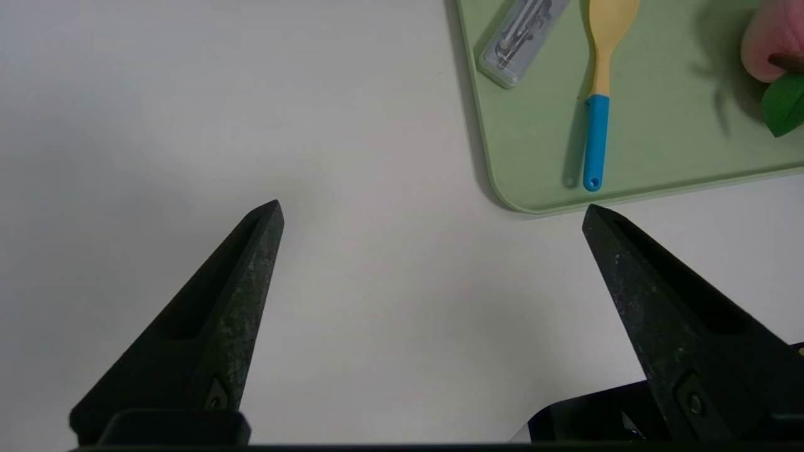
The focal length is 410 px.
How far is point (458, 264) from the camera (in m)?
0.298
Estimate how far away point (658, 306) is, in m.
0.089
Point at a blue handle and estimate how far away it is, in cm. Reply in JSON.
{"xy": [598, 101], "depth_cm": 30.6}
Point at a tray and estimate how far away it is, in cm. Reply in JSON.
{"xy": [693, 142], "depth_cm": 33.1}
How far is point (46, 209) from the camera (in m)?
0.262
